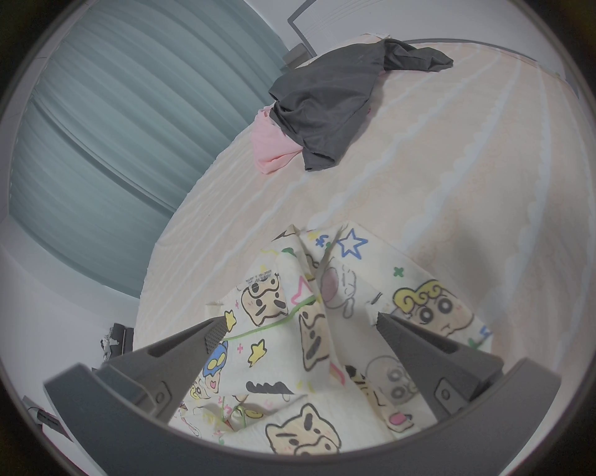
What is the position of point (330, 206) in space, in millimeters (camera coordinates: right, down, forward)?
(34, -34, 167)

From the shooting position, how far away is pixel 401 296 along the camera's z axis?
0.307 feet

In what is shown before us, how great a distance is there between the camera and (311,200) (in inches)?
7.38

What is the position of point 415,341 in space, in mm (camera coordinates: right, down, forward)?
(50, 44, 52)

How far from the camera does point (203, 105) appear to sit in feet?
2.937

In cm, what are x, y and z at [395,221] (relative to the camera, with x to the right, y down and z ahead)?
(8.0, -1.4, 11.9)

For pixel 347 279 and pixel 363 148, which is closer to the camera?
pixel 347 279

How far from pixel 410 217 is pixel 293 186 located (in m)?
0.158

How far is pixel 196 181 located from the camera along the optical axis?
1.223 metres

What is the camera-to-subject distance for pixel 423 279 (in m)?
0.089

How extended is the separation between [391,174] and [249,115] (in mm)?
1422

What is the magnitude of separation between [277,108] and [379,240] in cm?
30.7

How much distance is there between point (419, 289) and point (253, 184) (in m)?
0.322

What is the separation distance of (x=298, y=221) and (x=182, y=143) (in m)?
1.432

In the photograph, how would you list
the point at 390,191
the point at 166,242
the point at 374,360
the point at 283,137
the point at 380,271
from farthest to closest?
the point at 166,242
the point at 283,137
the point at 390,191
the point at 380,271
the point at 374,360

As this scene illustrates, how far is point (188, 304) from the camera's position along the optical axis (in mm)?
259

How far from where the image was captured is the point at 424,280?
8.8 cm

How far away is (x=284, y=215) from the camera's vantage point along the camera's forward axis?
0.671 ft

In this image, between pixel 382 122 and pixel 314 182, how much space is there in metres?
0.137

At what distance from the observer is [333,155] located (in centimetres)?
18.6

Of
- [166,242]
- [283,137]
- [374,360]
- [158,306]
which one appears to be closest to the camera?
[374,360]

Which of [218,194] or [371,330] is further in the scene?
[218,194]

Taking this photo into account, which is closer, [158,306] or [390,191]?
[390,191]
